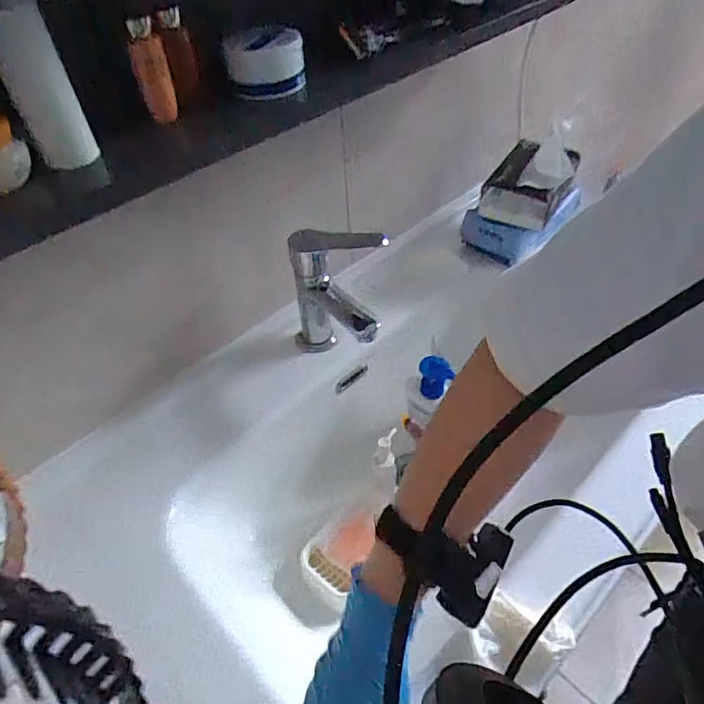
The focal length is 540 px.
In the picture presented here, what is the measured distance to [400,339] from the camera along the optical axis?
30.50 inches

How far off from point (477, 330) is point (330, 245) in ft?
0.98

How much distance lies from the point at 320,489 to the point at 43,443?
337 millimetres

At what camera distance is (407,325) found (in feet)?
2.52

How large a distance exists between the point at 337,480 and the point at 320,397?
0.12 meters

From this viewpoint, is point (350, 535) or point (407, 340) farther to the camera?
point (407, 340)

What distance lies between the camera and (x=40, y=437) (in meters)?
0.56

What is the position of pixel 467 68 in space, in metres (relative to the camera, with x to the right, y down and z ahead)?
(0.147, -0.363, 0.694)

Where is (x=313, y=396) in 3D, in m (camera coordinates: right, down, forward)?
(-0.051, 0.058, 0.709)

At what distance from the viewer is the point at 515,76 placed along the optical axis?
815mm

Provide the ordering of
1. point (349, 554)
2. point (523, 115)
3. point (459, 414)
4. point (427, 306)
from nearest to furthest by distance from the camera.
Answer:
point (459, 414)
point (349, 554)
point (427, 306)
point (523, 115)

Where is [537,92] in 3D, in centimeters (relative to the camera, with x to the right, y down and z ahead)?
(30.6, -42.8, 89.4)

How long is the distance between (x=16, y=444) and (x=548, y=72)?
2.974 feet

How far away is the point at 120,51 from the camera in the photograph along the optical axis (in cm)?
41.2

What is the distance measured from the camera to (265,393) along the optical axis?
685 mm

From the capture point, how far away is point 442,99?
0.73 meters

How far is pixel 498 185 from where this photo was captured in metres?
0.75

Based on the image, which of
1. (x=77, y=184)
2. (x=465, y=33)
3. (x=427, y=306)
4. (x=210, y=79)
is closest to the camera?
(x=77, y=184)

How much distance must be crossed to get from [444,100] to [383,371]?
1.241 ft

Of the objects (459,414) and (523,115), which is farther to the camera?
(523,115)

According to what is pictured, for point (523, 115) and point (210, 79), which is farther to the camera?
point (523, 115)

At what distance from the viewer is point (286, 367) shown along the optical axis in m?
0.70

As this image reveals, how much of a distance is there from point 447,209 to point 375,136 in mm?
214
